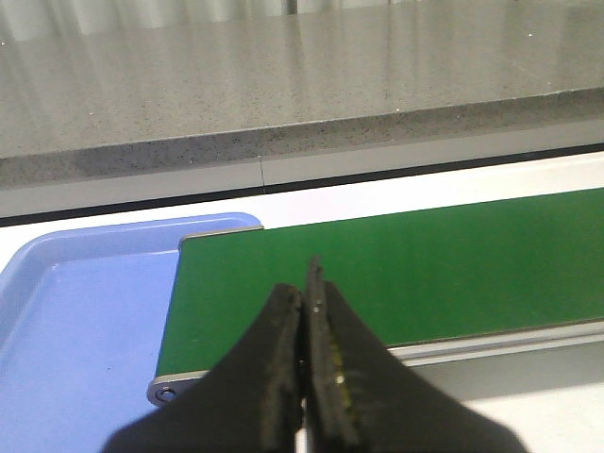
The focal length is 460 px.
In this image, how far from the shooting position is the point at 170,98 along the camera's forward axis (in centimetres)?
67.6

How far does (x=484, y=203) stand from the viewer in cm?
43.9

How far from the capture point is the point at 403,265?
37.7 cm

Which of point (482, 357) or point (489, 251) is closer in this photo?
point (482, 357)

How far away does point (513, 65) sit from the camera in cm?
69.4

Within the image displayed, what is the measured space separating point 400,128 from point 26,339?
0.465 m

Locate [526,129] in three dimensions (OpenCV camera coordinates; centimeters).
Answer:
(28.8, -9.8, 60.2)

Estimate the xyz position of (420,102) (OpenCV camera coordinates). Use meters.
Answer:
(0.151, -0.133, 0.597)

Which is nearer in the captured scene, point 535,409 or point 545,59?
point 535,409

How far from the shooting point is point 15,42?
1072mm

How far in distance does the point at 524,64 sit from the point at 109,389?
2.237ft

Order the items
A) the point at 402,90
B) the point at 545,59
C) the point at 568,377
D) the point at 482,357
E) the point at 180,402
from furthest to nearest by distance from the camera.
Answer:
the point at 545,59 → the point at 402,90 → the point at 568,377 → the point at 482,357 → the point at 180,402

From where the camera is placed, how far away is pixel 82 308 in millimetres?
461

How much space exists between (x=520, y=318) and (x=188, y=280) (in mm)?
253

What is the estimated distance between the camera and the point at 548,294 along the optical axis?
33.7cm

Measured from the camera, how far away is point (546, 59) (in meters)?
0.704

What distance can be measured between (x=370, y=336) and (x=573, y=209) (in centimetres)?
41.1

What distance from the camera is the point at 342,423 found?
64 millimetres

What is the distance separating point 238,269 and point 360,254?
10.5 centimetres

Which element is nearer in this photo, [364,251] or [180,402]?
[180,402]

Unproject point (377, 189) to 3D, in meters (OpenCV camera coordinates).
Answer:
(0.099, -0.021, 0.606)

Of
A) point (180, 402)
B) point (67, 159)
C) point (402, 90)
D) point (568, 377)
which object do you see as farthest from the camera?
point (402, 90)

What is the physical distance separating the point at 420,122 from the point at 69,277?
1.461ft
